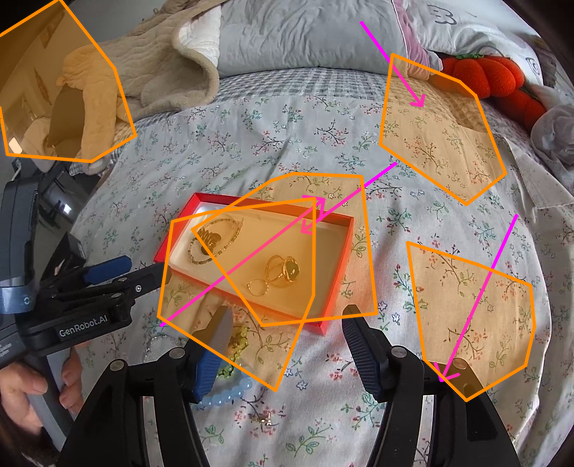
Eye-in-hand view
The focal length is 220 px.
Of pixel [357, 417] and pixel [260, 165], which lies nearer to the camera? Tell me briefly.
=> In the comparison between pixel [357, 417] and pixel [260, 165], the closer to the camera is pixel [357, 417].
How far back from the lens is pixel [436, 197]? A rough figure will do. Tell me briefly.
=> In camera coordinates, pixel [436, 197] has a depth of 236 mm.
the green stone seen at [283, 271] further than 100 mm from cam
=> Yes.
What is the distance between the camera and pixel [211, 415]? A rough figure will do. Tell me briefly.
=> The estimated depth of pixel [211, 415] from the camera is 161 mm.
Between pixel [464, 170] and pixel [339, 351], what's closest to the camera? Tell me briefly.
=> Out of pixel [464, 170] and pixel [339, 351], closest to the camera is pixel [339, 351].
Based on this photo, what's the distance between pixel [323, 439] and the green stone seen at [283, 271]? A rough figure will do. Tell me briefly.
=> As the crow flies, pixel [323, 439] to the green stone seen at [283, 271] is 155 mm.
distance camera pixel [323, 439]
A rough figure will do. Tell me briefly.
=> The camera is separated from pixel [323, 439] by 142 mm.
